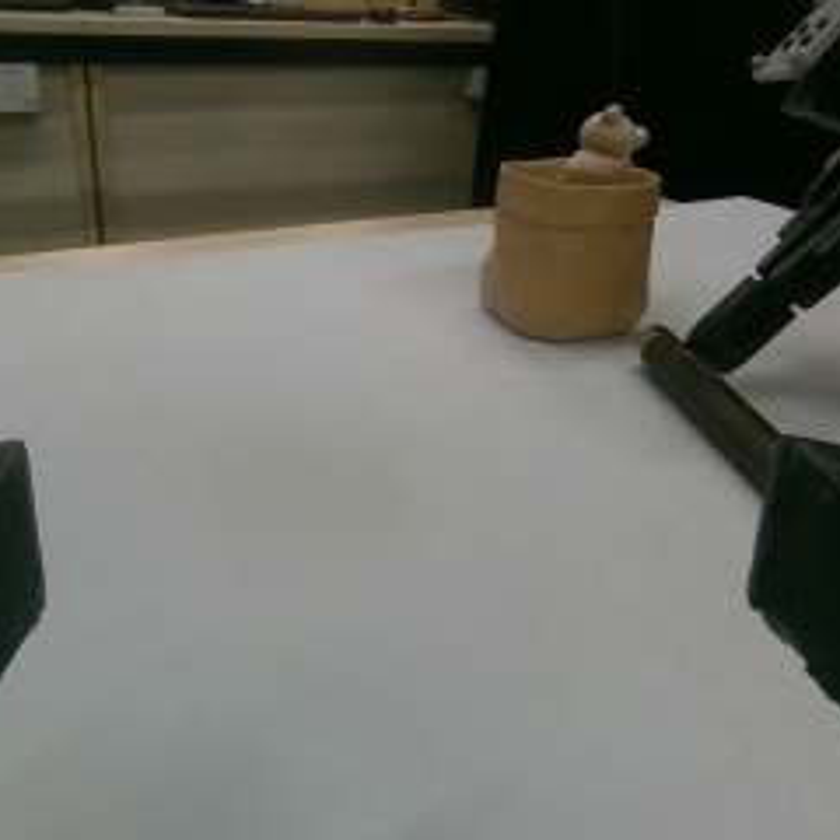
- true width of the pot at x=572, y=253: 7 cm
